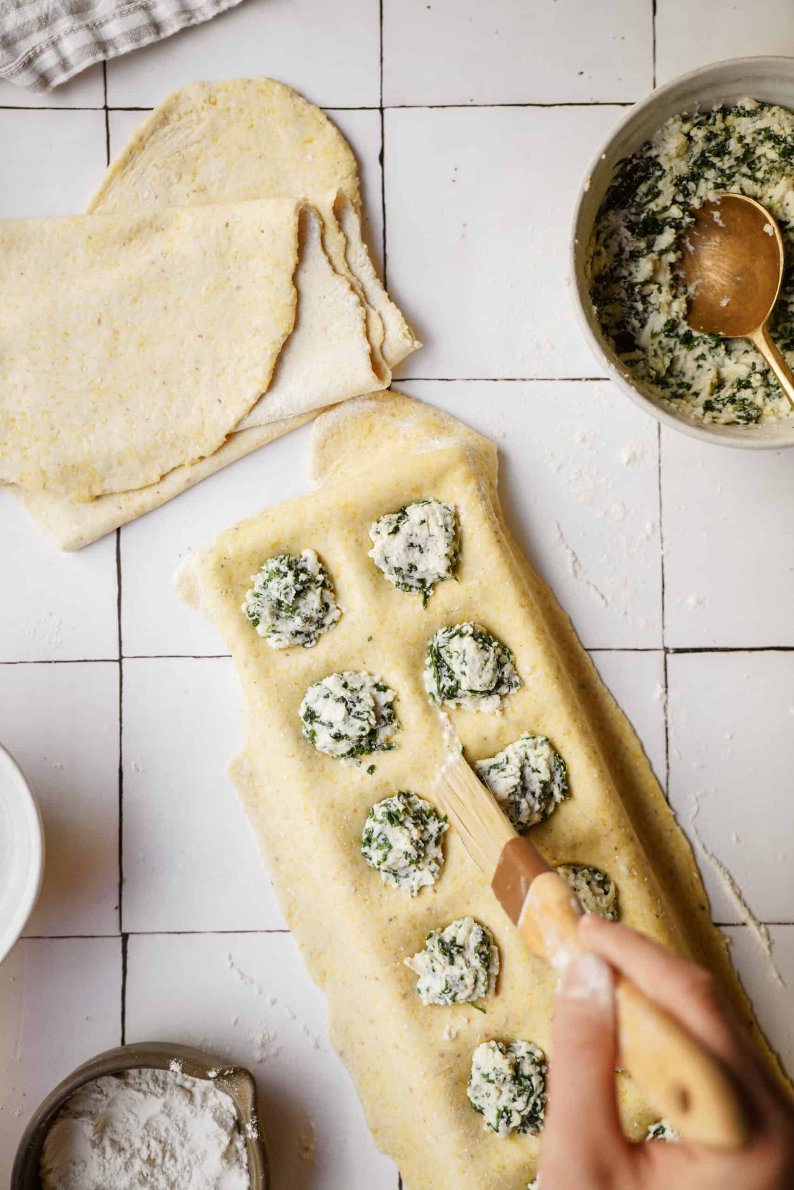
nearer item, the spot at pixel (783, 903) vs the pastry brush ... The pastry brush
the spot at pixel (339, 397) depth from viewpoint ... 55 centimetres
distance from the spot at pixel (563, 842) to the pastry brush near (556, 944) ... 11 centimetres
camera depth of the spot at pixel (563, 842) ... 52 centimetres
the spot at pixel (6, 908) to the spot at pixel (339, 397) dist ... 26 centimetres
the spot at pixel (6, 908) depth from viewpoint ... 53 centimetres
